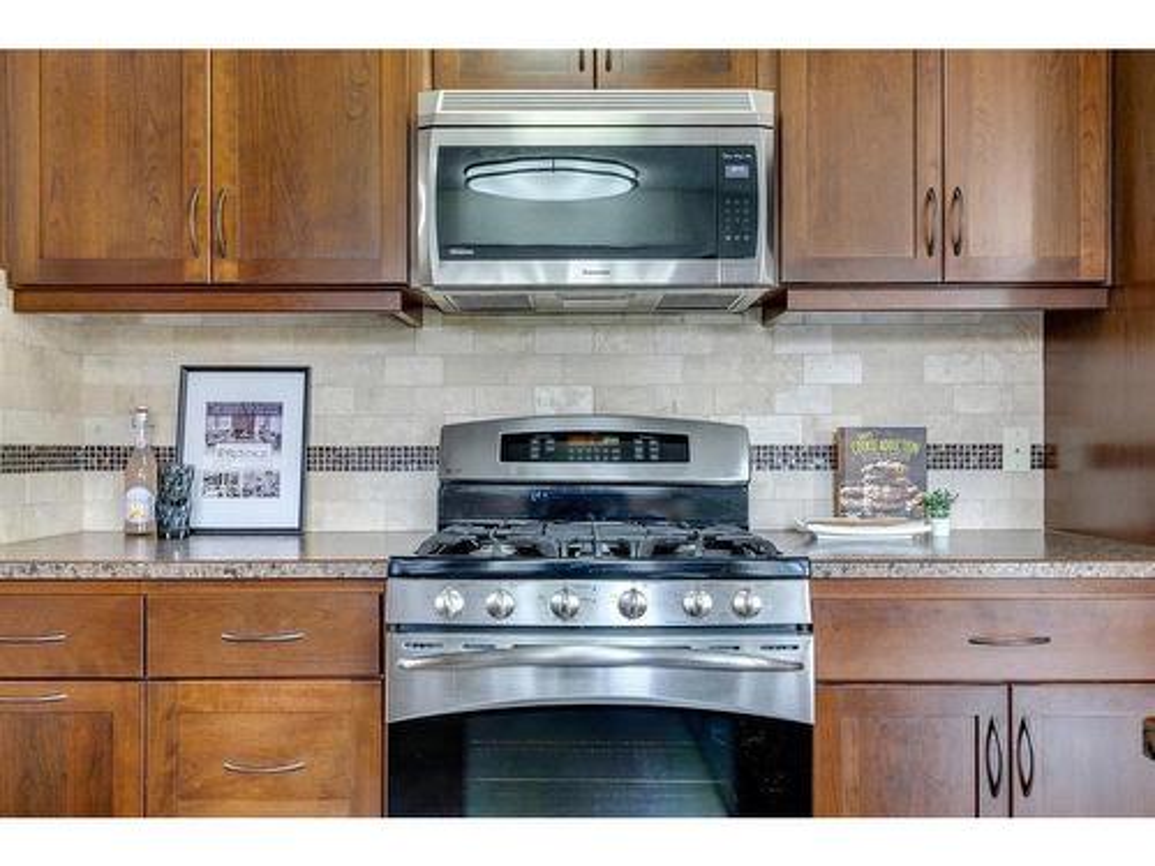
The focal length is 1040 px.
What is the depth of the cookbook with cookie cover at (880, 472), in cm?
257.0
